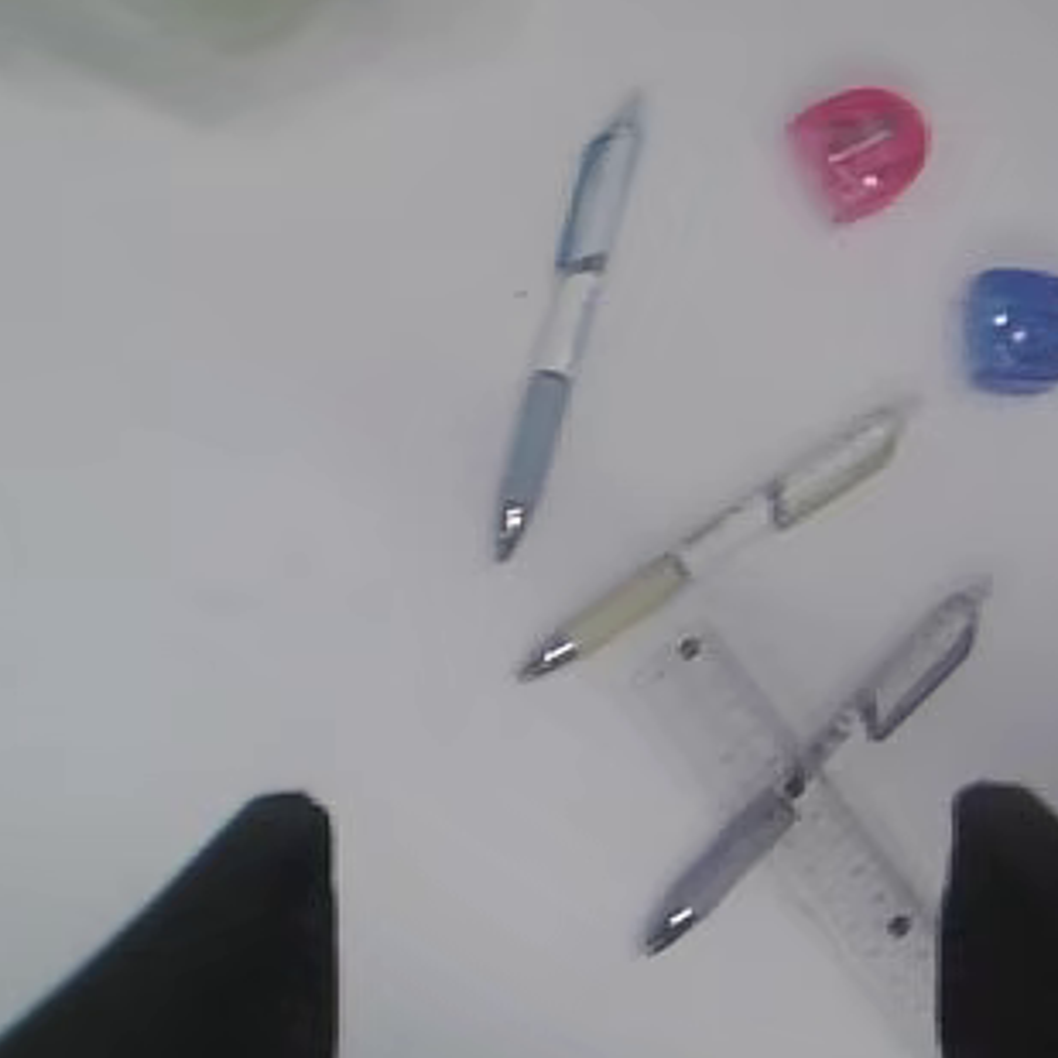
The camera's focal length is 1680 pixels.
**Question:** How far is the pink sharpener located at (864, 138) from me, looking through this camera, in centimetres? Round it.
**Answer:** Around 52 centimeters.

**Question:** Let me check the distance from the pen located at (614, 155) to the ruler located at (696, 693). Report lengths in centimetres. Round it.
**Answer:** Around 16 centimeters.

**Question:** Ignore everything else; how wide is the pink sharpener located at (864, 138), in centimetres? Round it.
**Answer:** Around 4 centimeters.

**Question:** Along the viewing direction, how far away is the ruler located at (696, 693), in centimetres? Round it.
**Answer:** Around 48 centimeters.

